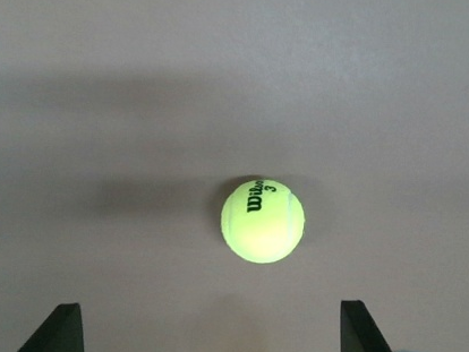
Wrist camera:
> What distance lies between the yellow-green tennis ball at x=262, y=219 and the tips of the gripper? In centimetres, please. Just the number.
17.2
